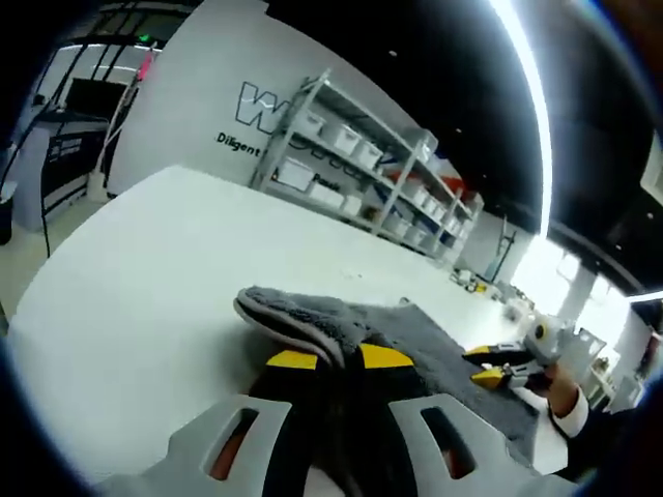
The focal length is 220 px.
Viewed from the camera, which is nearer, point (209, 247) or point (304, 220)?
point (209, 247)

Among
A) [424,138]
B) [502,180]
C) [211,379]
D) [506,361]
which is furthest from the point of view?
[502,180]

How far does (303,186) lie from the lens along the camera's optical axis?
2.344 metres

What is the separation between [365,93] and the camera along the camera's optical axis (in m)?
2.474

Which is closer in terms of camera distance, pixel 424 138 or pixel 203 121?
pixel 203 121

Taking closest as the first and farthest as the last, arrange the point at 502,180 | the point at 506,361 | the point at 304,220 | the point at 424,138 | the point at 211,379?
the point at 211,379
the point at 506,361
the point at 304,220
the point at 424,138
the point at 502,180

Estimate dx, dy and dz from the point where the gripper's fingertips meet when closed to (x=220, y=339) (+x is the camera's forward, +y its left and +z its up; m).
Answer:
(0.018, 0.086, -0.020)

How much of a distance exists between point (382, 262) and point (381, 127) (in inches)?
83.85

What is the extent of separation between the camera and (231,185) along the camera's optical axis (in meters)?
0.670

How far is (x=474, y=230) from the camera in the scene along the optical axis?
5246mm

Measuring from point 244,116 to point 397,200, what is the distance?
2754 mm

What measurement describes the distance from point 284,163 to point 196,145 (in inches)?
40.77

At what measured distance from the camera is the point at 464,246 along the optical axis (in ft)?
17.591

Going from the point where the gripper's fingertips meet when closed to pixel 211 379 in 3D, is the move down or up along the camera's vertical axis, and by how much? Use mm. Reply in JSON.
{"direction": "down", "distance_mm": 35}

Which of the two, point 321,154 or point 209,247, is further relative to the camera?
point 321,154

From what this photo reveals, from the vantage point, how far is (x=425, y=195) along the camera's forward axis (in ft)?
10.052

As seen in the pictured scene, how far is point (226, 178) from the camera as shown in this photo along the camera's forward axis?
219.1cm

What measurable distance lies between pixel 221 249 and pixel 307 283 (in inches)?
5.16

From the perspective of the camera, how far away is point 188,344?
12.0 centimetres

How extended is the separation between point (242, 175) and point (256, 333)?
2489mm

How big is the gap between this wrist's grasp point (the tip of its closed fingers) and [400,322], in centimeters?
18.3

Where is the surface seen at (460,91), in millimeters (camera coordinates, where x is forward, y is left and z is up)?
(1857, -1539, 1916)

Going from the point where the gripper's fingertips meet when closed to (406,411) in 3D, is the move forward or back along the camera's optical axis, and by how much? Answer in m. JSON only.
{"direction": "back", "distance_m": 0.070}

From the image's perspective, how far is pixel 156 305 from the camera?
129 mm

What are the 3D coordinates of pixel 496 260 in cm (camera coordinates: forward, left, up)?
(187.8, -171.9, -13.7)

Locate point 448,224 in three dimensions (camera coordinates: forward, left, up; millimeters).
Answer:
(3756, -2132, 443)

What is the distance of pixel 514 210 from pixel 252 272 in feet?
20.020
